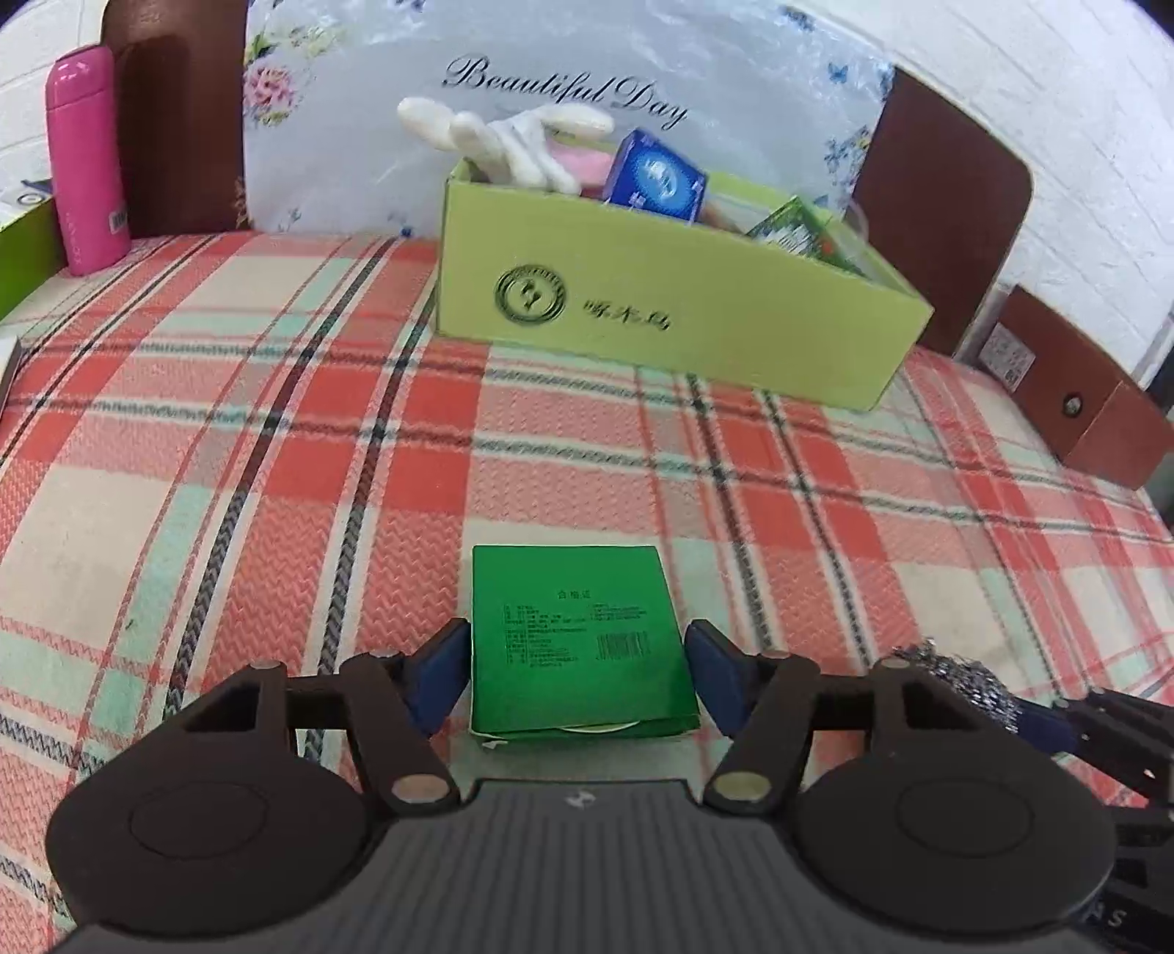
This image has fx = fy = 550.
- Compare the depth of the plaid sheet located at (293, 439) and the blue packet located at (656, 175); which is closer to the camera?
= plaid sheet
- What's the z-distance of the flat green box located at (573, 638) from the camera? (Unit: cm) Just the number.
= 14.1
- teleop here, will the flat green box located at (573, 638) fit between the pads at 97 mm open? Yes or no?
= yes
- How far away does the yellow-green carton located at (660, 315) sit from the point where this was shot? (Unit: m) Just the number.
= 0.271
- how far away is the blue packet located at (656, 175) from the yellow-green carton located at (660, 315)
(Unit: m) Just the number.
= 0.088
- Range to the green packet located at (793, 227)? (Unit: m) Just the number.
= 0.268
